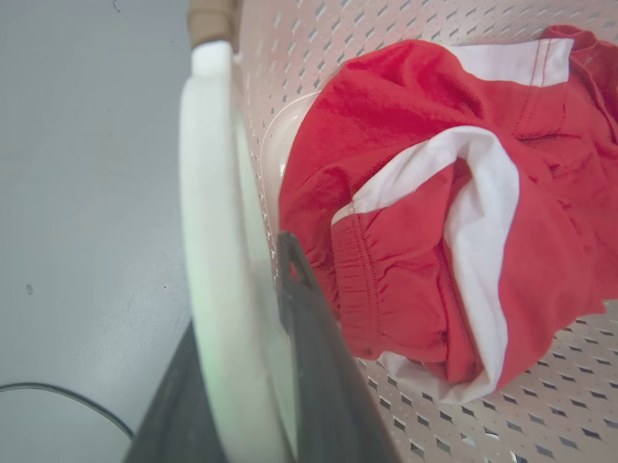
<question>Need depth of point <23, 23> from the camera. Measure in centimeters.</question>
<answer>36.1 centimeters.</answer>
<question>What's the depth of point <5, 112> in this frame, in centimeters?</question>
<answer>36.3 centimeters.</answer>
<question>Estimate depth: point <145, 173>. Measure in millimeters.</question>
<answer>401 millimeters.</answer>
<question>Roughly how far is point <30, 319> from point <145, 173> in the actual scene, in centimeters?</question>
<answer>24.4 centimeters.</answer>
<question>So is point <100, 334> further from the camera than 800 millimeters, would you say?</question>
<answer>No.</answer>
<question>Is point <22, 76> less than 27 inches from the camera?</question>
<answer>Yes.</answer>
